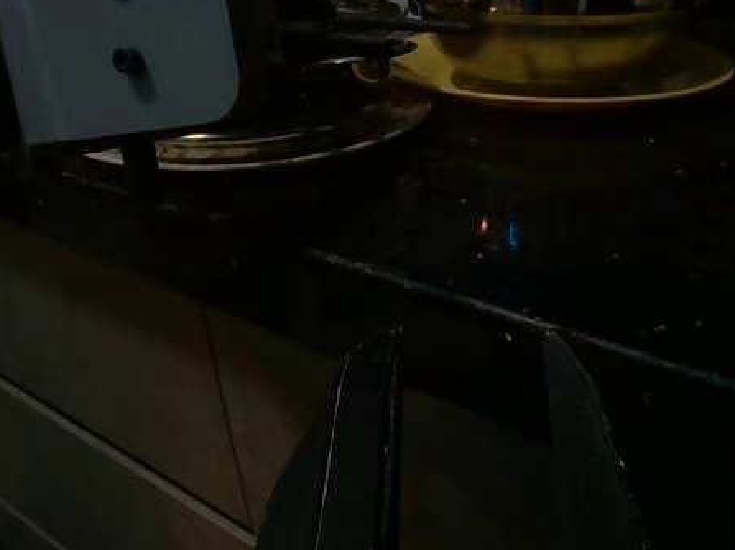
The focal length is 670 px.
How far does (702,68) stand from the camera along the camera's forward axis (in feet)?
1.200

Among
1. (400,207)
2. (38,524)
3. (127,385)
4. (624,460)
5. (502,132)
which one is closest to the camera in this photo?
(624,460)

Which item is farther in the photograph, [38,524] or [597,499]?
[38,524]

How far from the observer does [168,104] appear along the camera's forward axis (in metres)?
0.174

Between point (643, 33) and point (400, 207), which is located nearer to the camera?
point (400, 207)

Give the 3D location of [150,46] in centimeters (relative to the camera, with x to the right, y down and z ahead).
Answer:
(-5.4, -5.8, 16.9)

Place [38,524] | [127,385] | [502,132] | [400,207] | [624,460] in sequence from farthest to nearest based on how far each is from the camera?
1. [38,524]
2. [127,385]
3. [502,132]
4. [400,207]
5. [624,460]

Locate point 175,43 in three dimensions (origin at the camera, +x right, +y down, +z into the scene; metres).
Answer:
(-0.048, -0.058, 0.166)

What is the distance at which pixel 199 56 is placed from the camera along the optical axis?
0.545 ft

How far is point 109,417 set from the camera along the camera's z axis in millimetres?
477

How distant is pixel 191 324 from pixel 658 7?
0.292m

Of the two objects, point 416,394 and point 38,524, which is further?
point 38,524

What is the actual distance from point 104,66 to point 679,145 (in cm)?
25.3

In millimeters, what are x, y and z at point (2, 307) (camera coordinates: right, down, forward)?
(-266, 23, 503)

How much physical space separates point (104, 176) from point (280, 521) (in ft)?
0.879

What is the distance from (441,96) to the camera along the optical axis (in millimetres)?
367

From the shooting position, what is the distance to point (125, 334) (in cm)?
40.0

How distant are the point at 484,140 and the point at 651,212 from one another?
9.7 cm

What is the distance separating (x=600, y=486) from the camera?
7.3cm

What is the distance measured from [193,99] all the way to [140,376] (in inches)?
11.15

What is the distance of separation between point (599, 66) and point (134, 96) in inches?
10.15

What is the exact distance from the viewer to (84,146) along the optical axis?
19.6 centimetres

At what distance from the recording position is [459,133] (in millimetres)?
325
